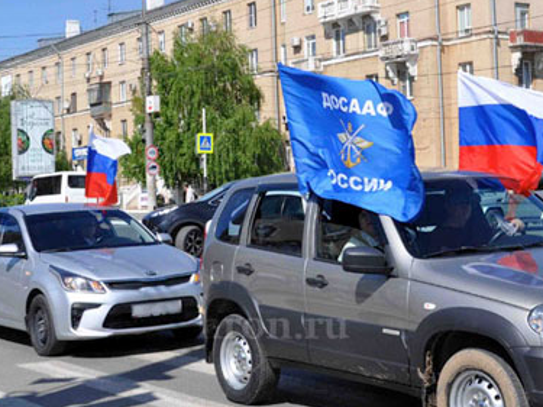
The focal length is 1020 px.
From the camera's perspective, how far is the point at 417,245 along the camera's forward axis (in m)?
6.60

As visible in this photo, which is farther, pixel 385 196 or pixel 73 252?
pixel 73 252

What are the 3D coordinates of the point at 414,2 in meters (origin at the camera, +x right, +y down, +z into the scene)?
(7.05, -9.89, 49.89)

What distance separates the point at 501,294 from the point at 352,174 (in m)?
1.49

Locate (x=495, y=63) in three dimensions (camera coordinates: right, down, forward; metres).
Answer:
(10.53, -6.59, 47.64)

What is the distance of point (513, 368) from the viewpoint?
19.0 feet

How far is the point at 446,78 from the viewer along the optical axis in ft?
163

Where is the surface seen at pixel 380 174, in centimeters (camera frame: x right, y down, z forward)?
(72, -19, 681)

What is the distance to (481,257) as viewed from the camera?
6430 mm

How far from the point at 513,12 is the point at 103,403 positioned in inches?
1714

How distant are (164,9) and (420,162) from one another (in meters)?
24.4

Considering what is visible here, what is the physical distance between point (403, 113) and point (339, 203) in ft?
2.55

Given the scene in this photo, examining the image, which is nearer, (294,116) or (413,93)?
(294,116)

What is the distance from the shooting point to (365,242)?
22.5 feet

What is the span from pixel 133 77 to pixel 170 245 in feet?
199

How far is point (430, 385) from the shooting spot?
6.34 meters

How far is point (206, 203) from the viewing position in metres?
22.1

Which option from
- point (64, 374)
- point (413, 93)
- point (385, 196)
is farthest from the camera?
point (413, 93)

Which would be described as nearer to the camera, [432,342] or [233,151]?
[432,342]

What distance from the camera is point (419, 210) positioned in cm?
665

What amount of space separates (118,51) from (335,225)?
6813 centimetres

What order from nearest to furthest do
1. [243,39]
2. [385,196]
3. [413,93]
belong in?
1. [385,196]
2. [413,93]
3. [243,39]

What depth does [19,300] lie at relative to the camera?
11265mm
